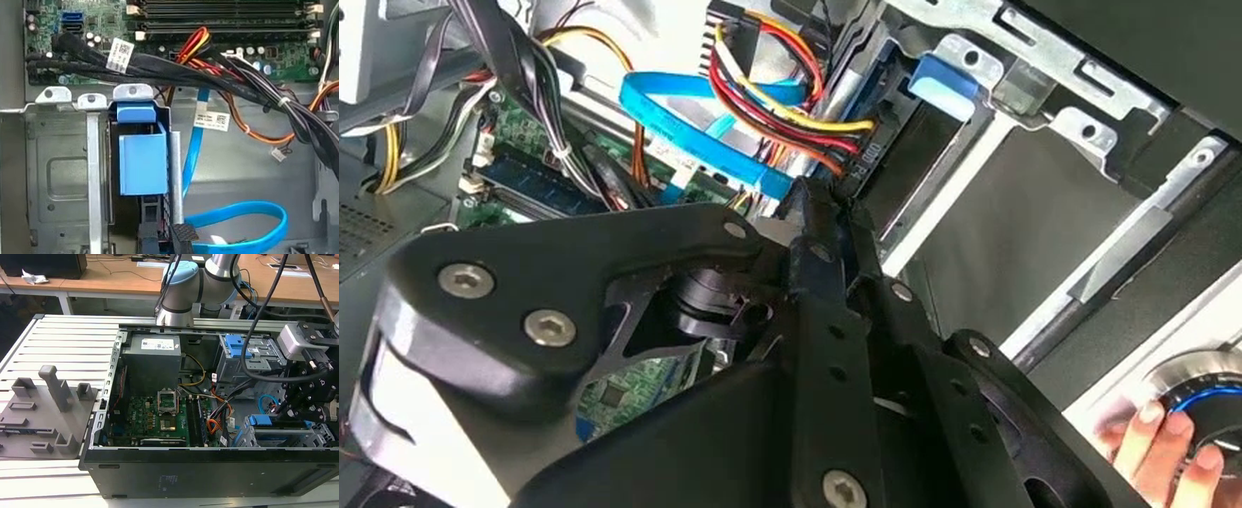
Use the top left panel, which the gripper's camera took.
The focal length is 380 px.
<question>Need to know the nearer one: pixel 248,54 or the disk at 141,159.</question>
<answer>the disk at 141,159</answer>
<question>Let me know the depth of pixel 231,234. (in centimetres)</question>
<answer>~33.5 centimetres</answer>
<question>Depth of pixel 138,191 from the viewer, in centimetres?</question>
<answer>~16.4 centimetres</answer>
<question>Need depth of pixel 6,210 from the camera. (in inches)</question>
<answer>~9.1 inches</answer>
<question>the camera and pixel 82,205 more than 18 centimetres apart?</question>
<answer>yes</answer>
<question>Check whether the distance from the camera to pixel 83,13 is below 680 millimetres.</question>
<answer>yes</answer>
